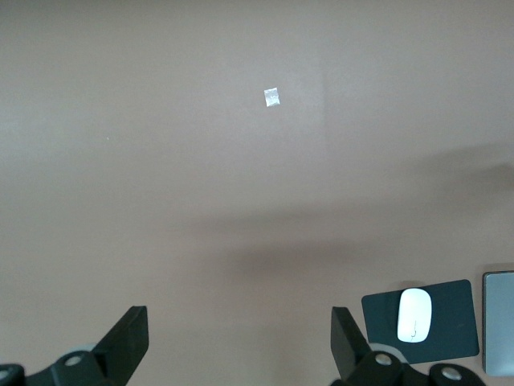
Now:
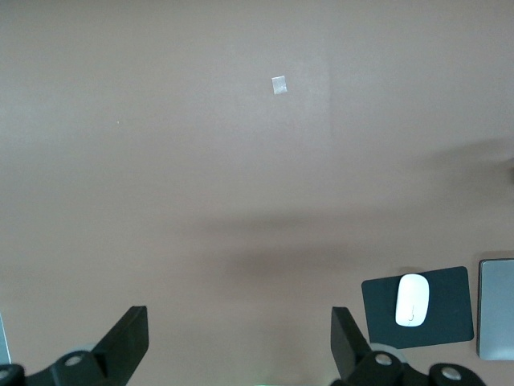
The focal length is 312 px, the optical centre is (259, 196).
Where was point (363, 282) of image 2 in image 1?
[363, 297]
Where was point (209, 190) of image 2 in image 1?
[202, 206]
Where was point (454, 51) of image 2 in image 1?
[451, 59]
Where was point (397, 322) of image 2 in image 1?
[399, 337]
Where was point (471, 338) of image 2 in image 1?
[477, 353]
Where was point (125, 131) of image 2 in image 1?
[116, 147]
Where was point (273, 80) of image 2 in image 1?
[265, 92]
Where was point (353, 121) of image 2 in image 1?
[349, 132]
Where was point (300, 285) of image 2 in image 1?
[298, 302]
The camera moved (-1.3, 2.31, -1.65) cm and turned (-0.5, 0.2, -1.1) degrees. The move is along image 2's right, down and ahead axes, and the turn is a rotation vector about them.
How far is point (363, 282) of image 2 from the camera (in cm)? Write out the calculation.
Match in image 1: (363, 297)
Lens distortion: small
Without the rotation = (363, 297) rotated by (0.5, -0.2, 1.1) degrees = (360, 296)
Disparity in y = 296 - 282 = 14 px
Pixels from centre = 296 - 196 = 100 px
Depth = (focal length × move down - pixels from centre × move ahead) / disparity = (312 × 2.31 - 100 × (-1.65)) / 14 = (720.72 - (-165)) / 14 = 885.72 / 14 = 63.3 cm
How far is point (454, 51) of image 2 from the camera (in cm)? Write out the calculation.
Match in image 1: (451, 59)
Lens distortion: small
Without the rotation = (451, 59) rotated by (0.5, -0.2, 1.1) degrees = (453, 60)
Disparity in y = 60 - 51 = 9 px, too small to triangulate
Depth ≈ 54.4 cm
